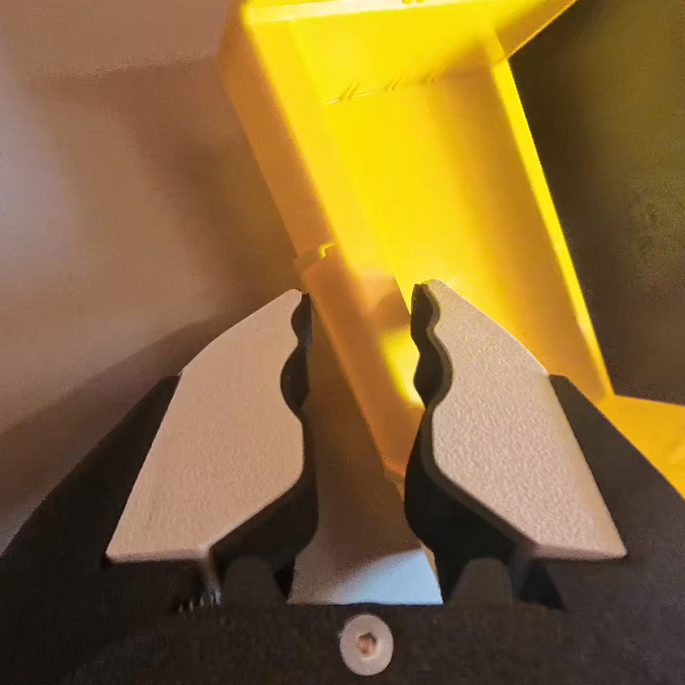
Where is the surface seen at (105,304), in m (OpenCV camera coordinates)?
(-0.072, -0.012, 0.144)

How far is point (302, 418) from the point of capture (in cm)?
16.7

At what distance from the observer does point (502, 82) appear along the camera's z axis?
197mm

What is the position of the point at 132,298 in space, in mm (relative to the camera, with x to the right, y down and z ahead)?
(-65, -14, 147)

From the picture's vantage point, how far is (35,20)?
0.449ft

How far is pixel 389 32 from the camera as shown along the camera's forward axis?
0.449ft

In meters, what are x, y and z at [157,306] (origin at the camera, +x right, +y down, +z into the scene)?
(-0.059, -0.012, 0.150)

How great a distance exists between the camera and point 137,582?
62 millimetres

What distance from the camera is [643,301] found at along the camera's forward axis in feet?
0.63

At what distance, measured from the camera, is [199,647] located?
5.2 cm

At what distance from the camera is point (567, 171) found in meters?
0.20

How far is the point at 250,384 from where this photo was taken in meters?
0.09
